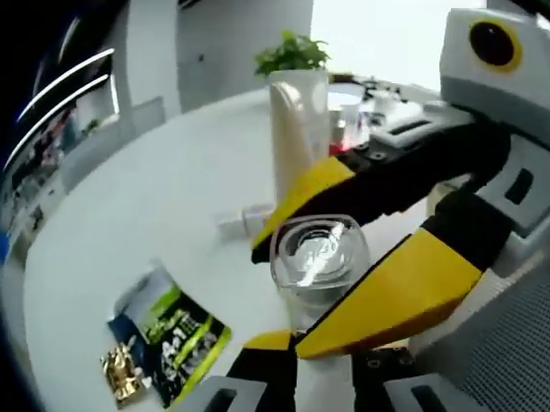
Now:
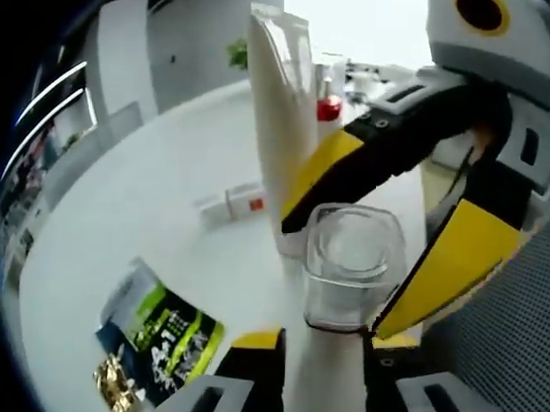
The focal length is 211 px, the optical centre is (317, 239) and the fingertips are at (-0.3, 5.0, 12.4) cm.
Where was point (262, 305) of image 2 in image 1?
[265, 313]
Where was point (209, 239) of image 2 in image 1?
[223, 250]
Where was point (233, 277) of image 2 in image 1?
[243, 288]
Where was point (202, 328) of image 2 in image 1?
[211, 330]
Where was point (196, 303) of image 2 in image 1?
[208, 308]
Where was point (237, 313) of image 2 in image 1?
[243, 319]
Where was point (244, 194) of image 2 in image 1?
[260, 214]
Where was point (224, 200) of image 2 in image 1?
[240, 217]
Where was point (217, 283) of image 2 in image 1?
[228, 291]
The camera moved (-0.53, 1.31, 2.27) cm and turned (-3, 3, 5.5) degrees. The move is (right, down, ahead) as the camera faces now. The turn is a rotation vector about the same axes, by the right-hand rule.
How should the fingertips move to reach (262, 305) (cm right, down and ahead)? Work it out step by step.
Match in image 1: (265, 313)
Lens distortion: small
Without the rotation = (265, 313) rotated by (3, -3, -5.5) degrees = (261, 307)
Shift in y = 307 - 305 = 2 px, too small to triangulate
Depth ≈ 16.5 cm
Right of the camera ≈ -4.5 cm
Down from the camera ≈ 5.5 cm
From the fingertips = (right, down, depth) - fingertips = (-4.5, 5.5, 16.5) - (-0.3, 5.0, 12.4) = (-4.2, 0.5, 4.1) cm
Between the fingers? no
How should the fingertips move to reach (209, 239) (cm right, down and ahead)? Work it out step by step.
Match in image 1: (223, 250)
Lens distortion: too large to triangulate
Depth ≈ 20.7 cm
Right of the camera ≈ -11.7 cm
Down from the camera ≈ 0.0 cm
From the fingertips = (right, down, depth) - fingertips = (-11.7, 0.0, 20.7) - (-0.3, 5.0, 12.4) = (-11.4, -5.0, 8.3) cm
Between the fingers? no
